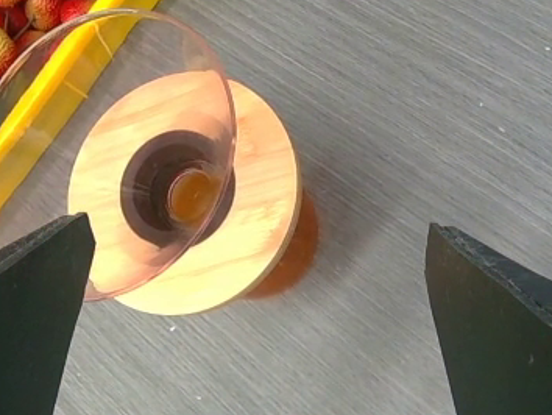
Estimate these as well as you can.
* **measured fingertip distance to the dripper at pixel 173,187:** 6.3 inches.
